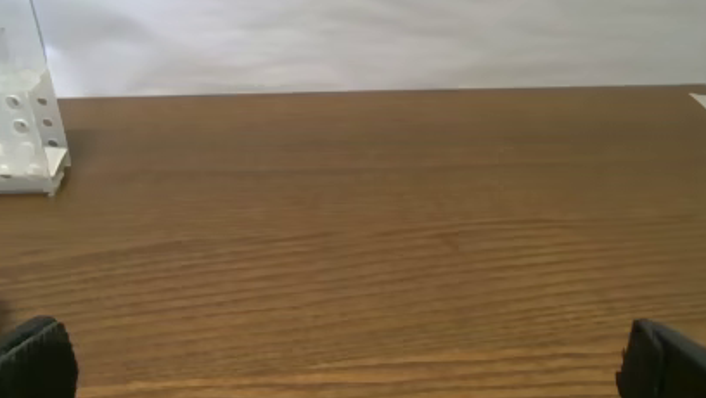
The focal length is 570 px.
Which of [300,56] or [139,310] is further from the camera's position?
[300,56]

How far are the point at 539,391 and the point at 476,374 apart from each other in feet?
0.111

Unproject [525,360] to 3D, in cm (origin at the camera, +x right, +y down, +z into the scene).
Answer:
(9.9, 9.3, 32.9)

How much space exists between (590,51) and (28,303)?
628 millimetres

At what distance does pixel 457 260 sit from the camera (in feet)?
1.318

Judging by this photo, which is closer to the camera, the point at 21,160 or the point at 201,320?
the point at 201,320

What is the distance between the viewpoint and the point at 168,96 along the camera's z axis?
0.605 meters

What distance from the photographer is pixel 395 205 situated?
0.456 metres

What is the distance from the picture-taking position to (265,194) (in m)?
0.459

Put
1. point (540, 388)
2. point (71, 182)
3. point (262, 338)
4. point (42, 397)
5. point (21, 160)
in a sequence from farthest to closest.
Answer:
point (71, 182) → point (21, 160) → point (262, 338) → point (540, 388) → point (42, 397)

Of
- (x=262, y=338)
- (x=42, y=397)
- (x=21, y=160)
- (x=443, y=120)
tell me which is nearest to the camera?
(x=42, y=397)

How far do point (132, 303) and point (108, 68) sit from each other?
1.084ft

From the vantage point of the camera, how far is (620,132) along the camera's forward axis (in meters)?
0.589

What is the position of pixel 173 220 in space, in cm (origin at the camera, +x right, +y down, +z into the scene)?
(-13.4, 1.6, 42.3)

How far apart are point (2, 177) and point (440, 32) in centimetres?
44.6

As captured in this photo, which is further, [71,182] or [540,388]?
[71,182]

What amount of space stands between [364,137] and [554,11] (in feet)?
0.909

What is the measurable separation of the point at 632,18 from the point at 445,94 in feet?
0.780

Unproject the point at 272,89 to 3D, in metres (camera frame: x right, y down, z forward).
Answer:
(-0.090, -0.123, 0.625)

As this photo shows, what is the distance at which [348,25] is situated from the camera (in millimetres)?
599

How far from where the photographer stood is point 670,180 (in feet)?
1.678

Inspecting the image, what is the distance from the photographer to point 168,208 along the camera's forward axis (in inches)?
17.16

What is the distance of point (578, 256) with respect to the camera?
1.348ft
